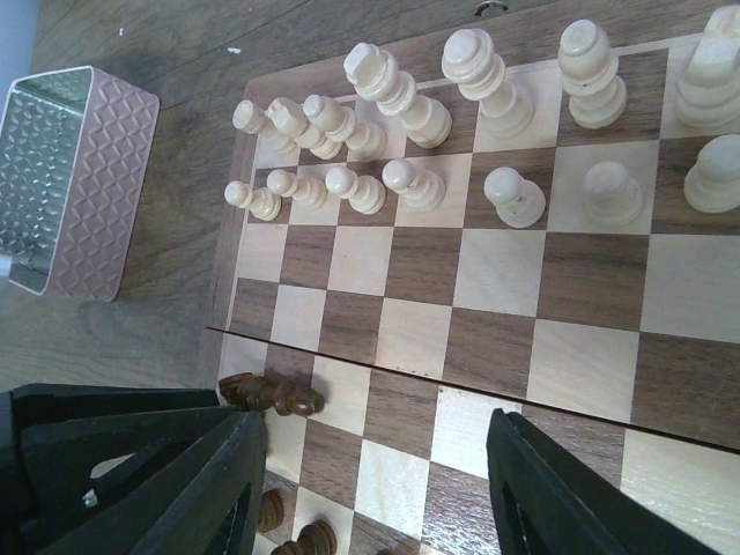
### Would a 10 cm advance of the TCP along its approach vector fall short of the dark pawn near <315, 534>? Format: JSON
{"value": false}

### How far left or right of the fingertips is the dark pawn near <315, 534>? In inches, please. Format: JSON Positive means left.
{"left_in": 0.9}

